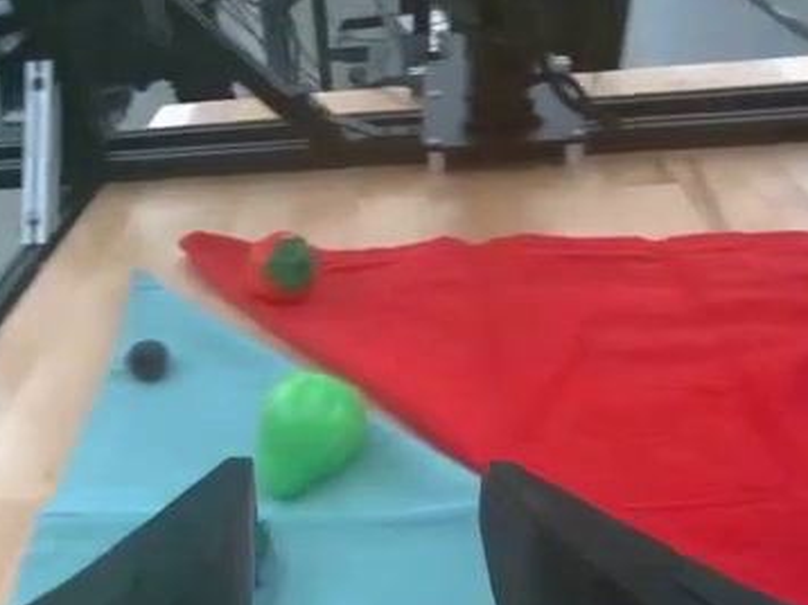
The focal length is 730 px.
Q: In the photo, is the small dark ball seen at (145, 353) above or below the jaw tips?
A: above
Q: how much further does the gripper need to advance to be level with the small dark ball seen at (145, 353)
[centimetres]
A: 31 cm
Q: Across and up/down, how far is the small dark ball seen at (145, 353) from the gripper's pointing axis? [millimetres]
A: 106 mm left / 78 mm down
